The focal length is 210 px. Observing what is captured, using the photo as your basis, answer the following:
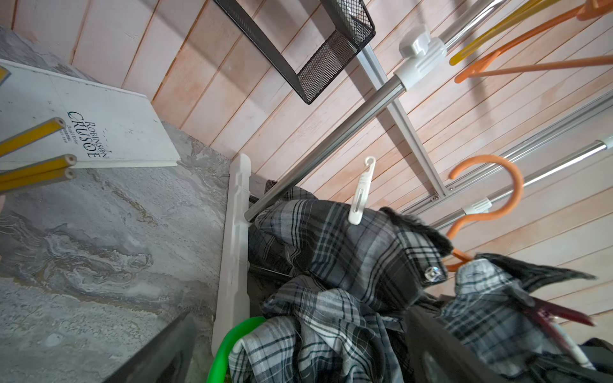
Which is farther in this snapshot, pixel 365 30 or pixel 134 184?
pixel 134 184

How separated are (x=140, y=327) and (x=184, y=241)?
4.68 inches

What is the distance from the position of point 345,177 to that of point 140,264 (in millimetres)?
562

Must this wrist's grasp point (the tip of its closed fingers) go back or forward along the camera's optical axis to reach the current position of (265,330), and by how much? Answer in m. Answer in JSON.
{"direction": "forward", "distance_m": 0.110}

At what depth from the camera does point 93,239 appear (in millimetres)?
256

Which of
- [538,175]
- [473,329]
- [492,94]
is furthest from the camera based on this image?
[538,175]

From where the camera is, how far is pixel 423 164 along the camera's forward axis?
0.670 m

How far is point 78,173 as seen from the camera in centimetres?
28.1

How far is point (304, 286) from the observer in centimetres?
23.4

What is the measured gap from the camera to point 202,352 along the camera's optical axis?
27.7 cm

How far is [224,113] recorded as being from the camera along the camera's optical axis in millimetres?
479

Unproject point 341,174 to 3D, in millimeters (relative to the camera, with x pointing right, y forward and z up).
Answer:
(127, 680, 64)

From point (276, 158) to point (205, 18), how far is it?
0.307 m

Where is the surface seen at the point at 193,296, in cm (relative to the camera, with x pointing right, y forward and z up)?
(-15.2, 30.5, -13.4)

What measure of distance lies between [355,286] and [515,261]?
0.144 metres

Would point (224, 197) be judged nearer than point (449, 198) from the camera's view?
Yes

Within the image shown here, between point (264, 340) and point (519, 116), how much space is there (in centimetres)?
89.2

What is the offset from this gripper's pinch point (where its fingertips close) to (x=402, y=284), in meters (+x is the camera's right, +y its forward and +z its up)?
(0.098, 0.113, -0.030)

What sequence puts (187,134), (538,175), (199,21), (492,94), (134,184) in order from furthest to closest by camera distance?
(538,175) → (492,94) → (187,134) → (199,21) → (134,184)

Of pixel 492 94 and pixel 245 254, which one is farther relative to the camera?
pixel 492 94

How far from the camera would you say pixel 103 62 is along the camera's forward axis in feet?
1.225

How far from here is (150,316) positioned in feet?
0.845

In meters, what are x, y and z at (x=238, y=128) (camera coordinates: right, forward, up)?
(-0.148, 0.508, 0.150)

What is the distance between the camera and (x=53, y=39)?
339 mm

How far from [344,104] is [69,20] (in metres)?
0.505

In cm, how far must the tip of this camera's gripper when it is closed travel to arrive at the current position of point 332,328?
14.5

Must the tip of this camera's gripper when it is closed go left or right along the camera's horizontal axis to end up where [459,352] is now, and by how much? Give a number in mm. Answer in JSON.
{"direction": "right", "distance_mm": 51}
